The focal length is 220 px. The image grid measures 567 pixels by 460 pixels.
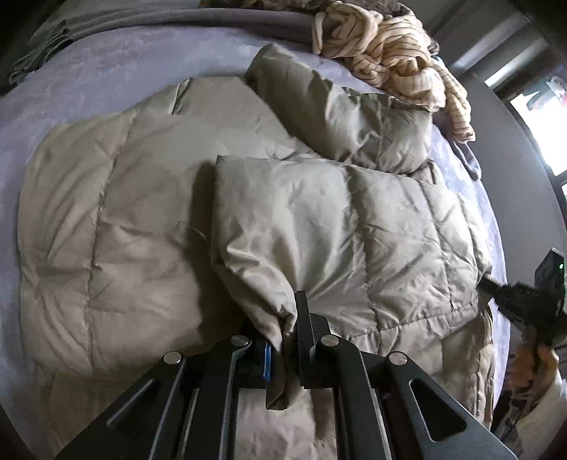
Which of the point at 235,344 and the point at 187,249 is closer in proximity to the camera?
the point at 235,344

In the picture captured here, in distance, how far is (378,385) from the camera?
64mm

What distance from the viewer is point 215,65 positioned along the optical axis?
0.192m

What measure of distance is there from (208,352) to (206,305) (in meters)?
0.026

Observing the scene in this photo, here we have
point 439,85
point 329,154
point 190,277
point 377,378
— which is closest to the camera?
point 377,378

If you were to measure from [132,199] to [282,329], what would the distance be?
100 mm

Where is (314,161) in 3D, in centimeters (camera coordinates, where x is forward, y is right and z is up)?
(15.3, 2.2, 5.9)

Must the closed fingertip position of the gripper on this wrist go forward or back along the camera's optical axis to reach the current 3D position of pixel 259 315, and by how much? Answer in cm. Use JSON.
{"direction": "back", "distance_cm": 4.1}

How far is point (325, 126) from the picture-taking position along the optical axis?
0.159 m

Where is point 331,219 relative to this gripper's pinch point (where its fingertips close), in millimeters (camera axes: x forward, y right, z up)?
(2, 30, 48)

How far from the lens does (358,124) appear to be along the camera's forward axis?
0.173 m

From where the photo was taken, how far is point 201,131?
120 millimetres

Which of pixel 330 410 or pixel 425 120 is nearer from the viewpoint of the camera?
pixel 330 410

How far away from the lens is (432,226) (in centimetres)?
17.8

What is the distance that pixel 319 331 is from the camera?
9.2 centimetres

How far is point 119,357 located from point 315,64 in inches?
17.94

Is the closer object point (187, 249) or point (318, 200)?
point (187, 249)

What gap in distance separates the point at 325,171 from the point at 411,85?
43.4 cm

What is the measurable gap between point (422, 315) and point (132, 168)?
222 mm

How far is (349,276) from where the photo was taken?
0.128m

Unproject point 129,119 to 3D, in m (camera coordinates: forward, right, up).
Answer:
(0.097, -0.098, 0.077)

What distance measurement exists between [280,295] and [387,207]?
115 mm

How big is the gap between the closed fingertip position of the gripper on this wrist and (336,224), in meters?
0.055

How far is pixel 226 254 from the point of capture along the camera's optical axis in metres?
0.094

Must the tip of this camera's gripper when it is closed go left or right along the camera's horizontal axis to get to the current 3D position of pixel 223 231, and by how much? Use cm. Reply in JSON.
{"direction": "left", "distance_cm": 2.8}

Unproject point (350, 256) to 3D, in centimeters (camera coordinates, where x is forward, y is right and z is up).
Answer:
(13.1, 4.1, -1.0)

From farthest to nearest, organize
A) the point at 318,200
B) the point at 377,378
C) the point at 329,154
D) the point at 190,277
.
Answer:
the point at 329,154 → the point at 318,200 → the point at 190,277 → the point at 377,378
